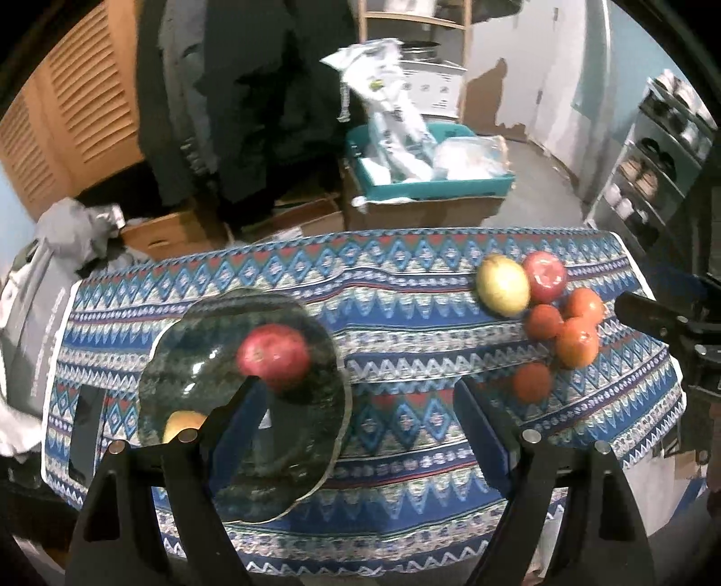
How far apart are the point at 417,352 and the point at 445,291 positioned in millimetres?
95

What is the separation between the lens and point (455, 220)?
1.948 ft

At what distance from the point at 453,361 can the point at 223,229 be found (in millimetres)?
842

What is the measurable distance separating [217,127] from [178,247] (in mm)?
505

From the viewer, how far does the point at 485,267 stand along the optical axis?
0.30m

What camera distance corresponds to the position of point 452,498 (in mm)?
203

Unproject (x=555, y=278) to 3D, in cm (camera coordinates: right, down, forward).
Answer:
(25.1, -3.3, 28.8)

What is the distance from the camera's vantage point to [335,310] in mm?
309

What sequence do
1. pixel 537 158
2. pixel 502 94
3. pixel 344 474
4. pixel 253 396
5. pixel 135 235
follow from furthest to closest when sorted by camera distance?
pixel 537 158 → pixel 502 94 → pixel 135 235 → pixel 344 474 → pixel 253 396

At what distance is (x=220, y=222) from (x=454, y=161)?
0.72m

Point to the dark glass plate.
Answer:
[189, 334]

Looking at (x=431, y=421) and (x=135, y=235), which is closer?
(x=431, y=421)

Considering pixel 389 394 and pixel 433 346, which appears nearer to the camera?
pixel 389 394

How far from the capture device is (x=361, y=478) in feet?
0.70

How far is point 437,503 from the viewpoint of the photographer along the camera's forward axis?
0.20 metres

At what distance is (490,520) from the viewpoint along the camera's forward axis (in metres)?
0.18

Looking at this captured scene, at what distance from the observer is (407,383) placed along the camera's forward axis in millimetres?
264

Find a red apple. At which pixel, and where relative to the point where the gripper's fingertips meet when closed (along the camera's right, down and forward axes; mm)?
(274, 356), offset (-75, 12, 104)

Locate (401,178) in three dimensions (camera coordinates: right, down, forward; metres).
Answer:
(0.092, -0.272, 0.551)
